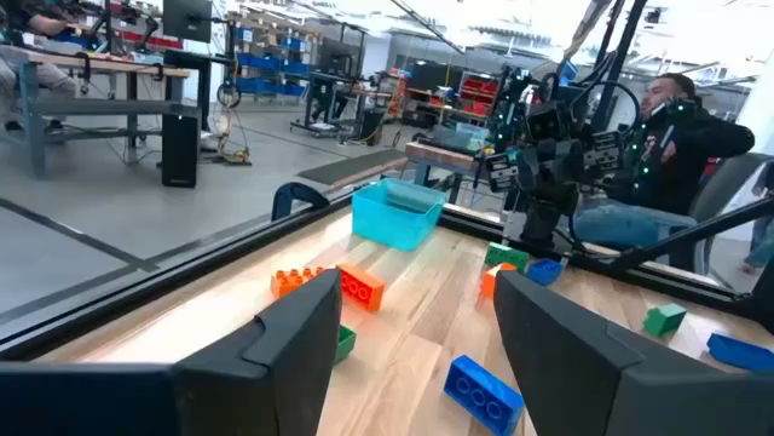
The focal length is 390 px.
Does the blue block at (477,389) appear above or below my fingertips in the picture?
The blue block at (477,389) appears below the fingertips in the picture.
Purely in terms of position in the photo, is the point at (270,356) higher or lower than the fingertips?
In the photo, the point at (270,356) appears lower than the fingertips.
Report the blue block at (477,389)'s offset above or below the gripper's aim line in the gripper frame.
It's 18.6 centimeters down in the gripper's frame.
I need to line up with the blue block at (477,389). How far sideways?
Should be 6.2 centimeters right.
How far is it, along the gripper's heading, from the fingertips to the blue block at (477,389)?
Still 16.1 centimeters.
